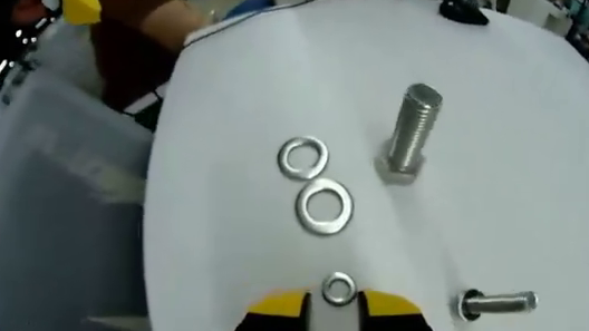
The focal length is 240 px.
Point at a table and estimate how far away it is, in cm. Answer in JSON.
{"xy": [495, 74], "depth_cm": 21.0}
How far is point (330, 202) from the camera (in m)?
0.148
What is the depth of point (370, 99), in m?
0.187
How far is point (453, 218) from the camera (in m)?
0.139
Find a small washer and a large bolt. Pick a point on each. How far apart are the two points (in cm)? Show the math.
Small washer: at (340, 290), depth ≈ 12.4 cm
Large bolt: at (409, 134), depth ≈ 11.4 cm
Offset across the image ≈ 9.2 cm
Depth offset = 12.4 - 11.4 = 1.0 cm
Distance = sqrt(offset across the image^2 + depth offset^2) = sqrt(9.2^2 + 1.0^2) = 9.3 cm
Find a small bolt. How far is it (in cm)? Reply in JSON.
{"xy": [495, 303], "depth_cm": 7.9}
